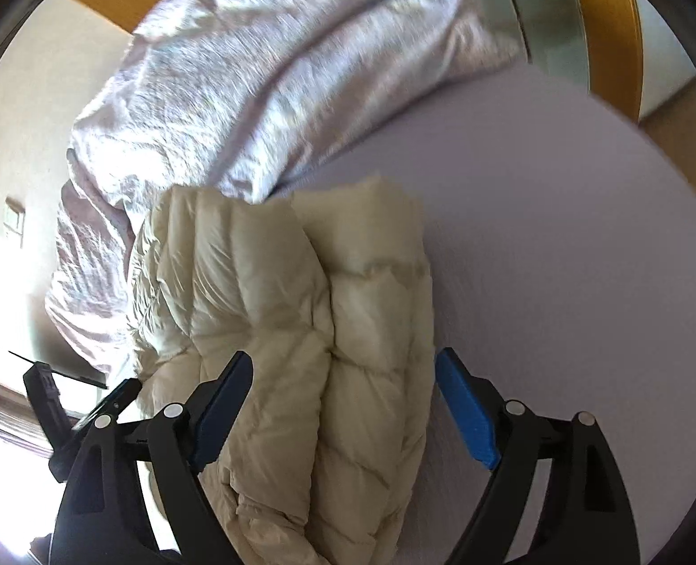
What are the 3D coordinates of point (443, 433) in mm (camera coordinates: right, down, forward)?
(57, 89, 139)

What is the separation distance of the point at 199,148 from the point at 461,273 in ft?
0.94

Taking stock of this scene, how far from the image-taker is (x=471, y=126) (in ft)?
0.69

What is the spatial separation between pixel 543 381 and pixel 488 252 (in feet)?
0.30

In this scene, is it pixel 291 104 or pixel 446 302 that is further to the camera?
pixel 291 104

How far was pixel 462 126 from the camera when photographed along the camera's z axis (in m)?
0.22

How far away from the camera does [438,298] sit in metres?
0.17

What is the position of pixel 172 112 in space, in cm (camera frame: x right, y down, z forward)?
(-19.0, -18.6, 21.2)

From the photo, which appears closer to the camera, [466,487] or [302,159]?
[466,487]

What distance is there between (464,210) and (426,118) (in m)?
0.13

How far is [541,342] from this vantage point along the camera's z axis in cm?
12.7

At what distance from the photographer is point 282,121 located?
9.61 inches

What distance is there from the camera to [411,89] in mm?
221

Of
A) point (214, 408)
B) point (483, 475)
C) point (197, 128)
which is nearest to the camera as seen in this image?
point (214, 408)

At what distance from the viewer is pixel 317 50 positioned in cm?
19.5

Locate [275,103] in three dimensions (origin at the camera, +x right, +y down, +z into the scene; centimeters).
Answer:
(-7.4, -18.4, 23.3)

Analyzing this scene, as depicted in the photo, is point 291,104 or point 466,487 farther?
point 291,104

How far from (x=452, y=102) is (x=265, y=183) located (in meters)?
0.23

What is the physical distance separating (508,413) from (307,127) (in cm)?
27.7

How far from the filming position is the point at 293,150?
0.857ft

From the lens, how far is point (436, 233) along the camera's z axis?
0.630ft

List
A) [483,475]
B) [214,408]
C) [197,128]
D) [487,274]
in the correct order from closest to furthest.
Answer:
1. [214,408]
2. [483,475]
3. [487,274]
4. [197,128]

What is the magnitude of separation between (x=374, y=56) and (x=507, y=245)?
0.21 m
